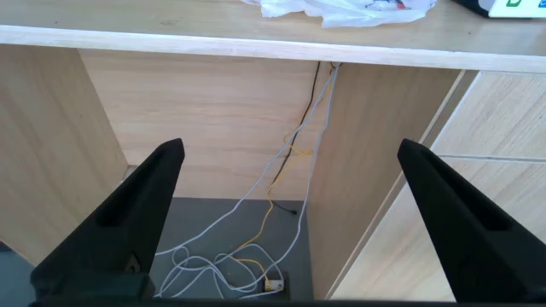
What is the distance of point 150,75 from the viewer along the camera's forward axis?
86.0 cm

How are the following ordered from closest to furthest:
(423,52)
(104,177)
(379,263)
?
(423,52)
(379,263)
(104,177)

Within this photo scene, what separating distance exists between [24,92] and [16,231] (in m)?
0.31

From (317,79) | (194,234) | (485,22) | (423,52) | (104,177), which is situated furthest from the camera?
(194,234)

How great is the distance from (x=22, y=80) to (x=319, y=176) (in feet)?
2.76

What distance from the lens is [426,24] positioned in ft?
0.98

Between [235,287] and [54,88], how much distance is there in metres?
0.84

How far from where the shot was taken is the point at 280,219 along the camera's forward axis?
121.2 centimetres

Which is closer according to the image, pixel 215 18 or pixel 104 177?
pixel 215 18

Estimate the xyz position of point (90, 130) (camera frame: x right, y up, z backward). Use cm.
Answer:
(-55.6, 9.4, -88.1)

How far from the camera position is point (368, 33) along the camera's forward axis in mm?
270

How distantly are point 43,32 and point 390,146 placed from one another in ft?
1.49

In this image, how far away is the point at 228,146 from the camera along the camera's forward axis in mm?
1056

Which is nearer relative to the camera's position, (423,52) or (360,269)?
(423,52)

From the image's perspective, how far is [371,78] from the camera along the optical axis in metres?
0.57

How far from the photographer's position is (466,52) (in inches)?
9.96

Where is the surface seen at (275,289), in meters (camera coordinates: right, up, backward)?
(0.017, -0.471, -1.043)

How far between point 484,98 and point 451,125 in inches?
1.72

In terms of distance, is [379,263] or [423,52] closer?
[423,52]

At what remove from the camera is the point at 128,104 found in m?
0.94

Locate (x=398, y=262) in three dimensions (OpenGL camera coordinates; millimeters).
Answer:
(283, -224, -628)

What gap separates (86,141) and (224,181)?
512 mm

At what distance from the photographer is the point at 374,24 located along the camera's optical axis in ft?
0.94
